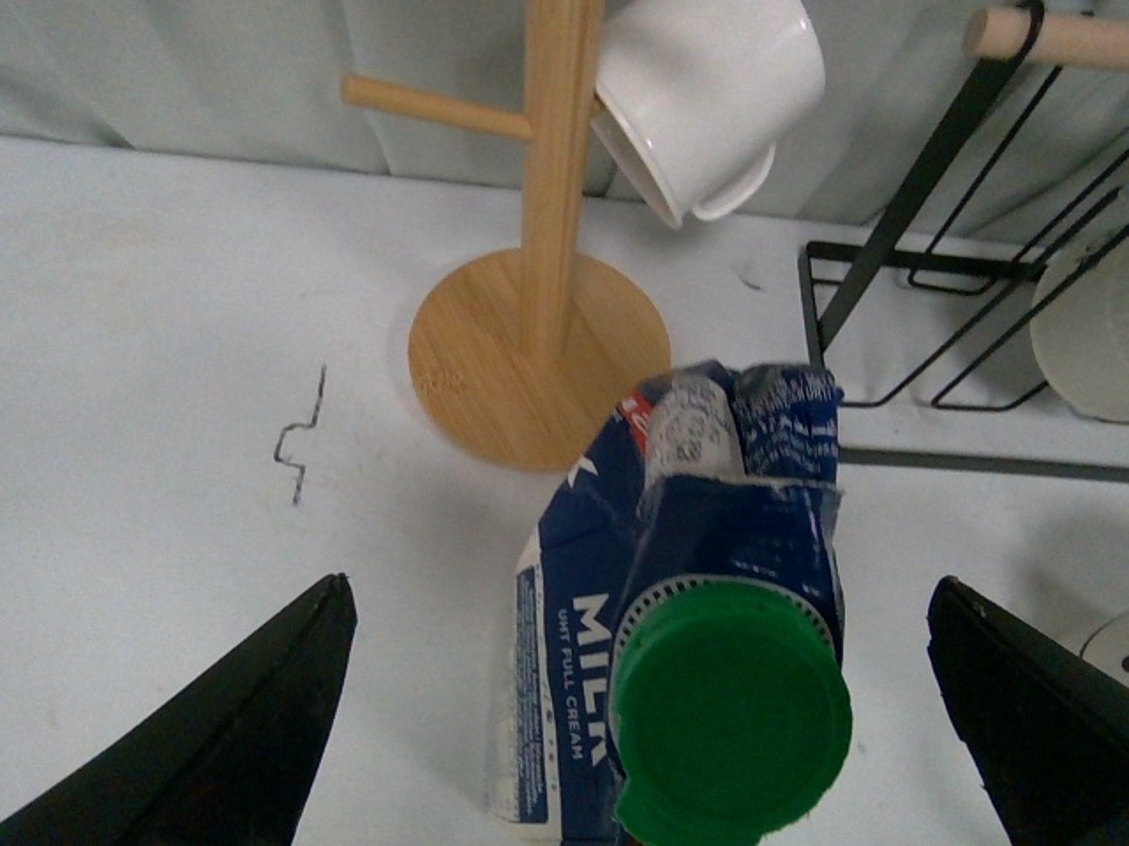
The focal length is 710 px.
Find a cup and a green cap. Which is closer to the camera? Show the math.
Cup: pixel (702, 80), depth ≈ 21.8 cm
Green cap: pixel (731, 700), depth ≈ 8.5 cm
Comparison: 8.5 < 21.8
Answer: green cap
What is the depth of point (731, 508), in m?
0.09
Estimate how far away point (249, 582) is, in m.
0.29
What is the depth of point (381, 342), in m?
0.35
